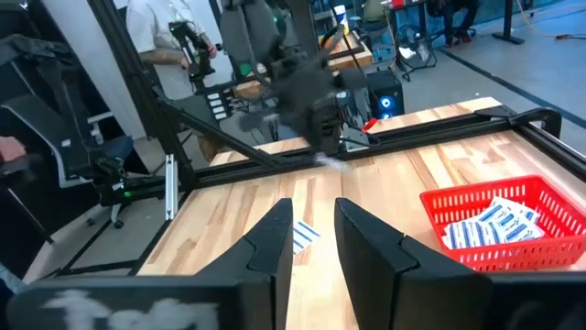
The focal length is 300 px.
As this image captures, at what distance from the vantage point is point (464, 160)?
0.551 m

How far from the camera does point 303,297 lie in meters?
0.393

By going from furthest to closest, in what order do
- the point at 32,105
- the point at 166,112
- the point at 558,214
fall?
the point at 32,105
the point at 166,112
the point at 558,214

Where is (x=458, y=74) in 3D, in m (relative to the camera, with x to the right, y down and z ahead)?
(1.928, -1.007, 3.395)

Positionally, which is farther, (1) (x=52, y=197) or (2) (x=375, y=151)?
(1) (x=52, y=197)

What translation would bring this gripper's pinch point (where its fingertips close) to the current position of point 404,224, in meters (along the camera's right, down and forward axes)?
(0.165, 0.076, 0.349)

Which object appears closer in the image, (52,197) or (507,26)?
(52,197)

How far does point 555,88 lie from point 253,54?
10.477 feet

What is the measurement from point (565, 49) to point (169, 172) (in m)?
4.214

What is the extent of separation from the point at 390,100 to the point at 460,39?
299.1cm

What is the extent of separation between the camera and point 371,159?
651mm

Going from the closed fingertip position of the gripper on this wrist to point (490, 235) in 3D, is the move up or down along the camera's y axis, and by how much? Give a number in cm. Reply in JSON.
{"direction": "down", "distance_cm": 7.0}

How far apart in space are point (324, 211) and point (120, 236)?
2360 millimetres

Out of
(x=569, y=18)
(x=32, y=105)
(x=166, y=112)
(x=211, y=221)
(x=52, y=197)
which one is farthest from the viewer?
(x=569, y=18)

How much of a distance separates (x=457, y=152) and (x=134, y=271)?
2.128 feet

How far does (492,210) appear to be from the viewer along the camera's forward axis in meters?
0.382

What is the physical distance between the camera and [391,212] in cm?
48.8

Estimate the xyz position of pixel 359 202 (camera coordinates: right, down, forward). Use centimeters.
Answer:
(12.4, 7.0, 53.5)

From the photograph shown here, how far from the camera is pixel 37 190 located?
2.557m

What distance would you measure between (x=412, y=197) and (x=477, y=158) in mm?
161

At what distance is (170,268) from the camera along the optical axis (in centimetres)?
51.9

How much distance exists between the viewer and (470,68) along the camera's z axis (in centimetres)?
345.9

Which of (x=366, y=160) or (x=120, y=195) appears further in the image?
(x=120, y=195)

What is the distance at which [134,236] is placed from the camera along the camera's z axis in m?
2.291

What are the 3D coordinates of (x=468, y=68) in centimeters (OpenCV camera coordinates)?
(209.5, -110.7, 347.7)

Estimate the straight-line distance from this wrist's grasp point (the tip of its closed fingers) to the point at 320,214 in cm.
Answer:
43.4

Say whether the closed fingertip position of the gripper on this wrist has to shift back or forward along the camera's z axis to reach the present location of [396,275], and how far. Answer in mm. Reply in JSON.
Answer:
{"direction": "back", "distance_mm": 50}
